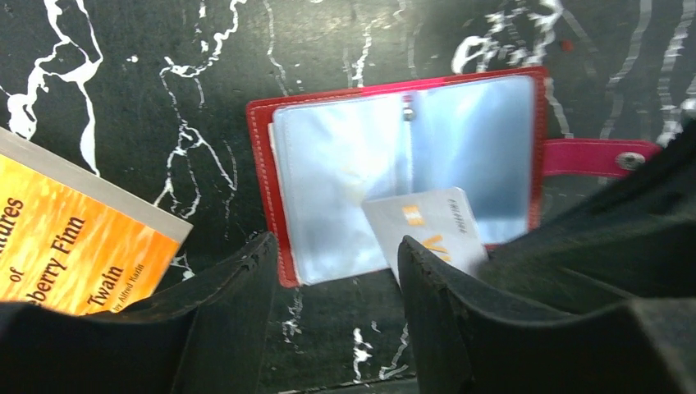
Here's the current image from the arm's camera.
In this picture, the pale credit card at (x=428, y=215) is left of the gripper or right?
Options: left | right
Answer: right
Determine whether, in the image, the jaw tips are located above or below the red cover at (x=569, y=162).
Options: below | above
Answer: below
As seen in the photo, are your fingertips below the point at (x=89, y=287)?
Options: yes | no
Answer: no
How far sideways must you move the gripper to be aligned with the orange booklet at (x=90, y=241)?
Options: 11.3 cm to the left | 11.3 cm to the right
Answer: 11.3 cm to the left
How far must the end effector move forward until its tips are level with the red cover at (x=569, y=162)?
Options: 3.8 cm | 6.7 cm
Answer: 6.7 cm
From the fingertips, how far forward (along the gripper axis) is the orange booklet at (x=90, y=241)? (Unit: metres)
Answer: 0.007 m
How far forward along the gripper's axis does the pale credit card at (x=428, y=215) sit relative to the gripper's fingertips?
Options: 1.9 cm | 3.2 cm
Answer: 1.9 cm
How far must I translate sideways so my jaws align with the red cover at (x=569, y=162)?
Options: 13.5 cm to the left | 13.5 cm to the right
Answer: 13.5 cm to the right
